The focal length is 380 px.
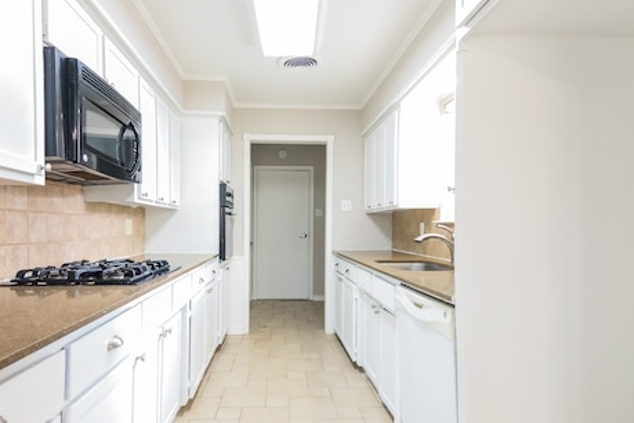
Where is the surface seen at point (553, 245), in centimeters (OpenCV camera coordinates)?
(80, 12, 136)

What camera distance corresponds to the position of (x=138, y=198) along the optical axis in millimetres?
2260

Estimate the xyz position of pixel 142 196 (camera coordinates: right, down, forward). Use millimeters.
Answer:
(-1109, -88, 2327)

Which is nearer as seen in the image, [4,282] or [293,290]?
[4,282]

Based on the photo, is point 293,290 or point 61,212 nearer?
point 61,212

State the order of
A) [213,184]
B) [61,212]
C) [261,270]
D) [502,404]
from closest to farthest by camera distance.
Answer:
[502,404], [61,212], [213,184], [261,270]

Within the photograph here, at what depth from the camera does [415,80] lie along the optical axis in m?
2.69

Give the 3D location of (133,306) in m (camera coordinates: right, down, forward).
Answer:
(-0.67, 0.35, 1.31)

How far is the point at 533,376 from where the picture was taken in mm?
1327

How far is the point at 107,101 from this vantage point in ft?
5.43

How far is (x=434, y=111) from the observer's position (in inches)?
122

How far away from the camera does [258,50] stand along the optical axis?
9.81 ft

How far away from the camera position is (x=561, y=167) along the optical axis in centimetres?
137

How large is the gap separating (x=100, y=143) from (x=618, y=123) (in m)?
1.97

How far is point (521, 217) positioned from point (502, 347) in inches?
17.7

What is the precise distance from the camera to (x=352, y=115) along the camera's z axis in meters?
4.33

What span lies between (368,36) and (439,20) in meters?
0.61

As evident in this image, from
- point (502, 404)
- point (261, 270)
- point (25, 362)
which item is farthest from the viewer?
point (261, 270)

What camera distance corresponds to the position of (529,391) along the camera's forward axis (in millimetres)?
1321

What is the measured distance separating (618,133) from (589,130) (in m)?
0.09

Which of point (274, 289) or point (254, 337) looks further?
point (274, 289)

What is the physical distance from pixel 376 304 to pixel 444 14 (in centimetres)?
179

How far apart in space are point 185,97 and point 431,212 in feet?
7.87
